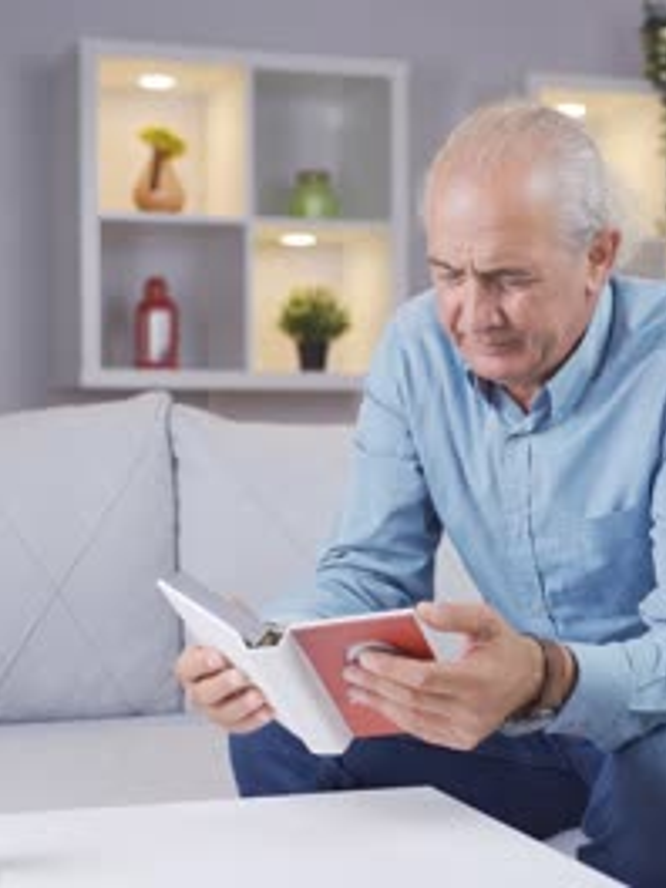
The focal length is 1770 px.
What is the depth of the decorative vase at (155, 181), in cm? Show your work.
Endpoints: (158, 150), (158, 213)
Physical span ≈ 14.8 cm
Apparent span = 213 - 150 = 63 px
Distance = focal length · physical span / apparent span = 1770 · 14.8 / 63 = 415.8 cm
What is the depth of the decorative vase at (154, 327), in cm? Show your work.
Endpoints: (157, 275), (156, 369)
Physical span ≈ 21.8 cm
Apparent span = √((157 - 156)² + (369 - 275)²) = 94 px
Distance = focal length · physical span / apparent span = 1770 · 21.8 / 94 = 410.5 cm
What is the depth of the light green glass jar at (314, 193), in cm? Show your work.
Endpoints: (314, 168), (314, 218)
Physical span ≈ 11.9 cm
Apparent span = 218 - 168 = 50 px
Distance = focal length · physical span / apparent span = 1770 · 11.9 / 50 = 421.3 cm
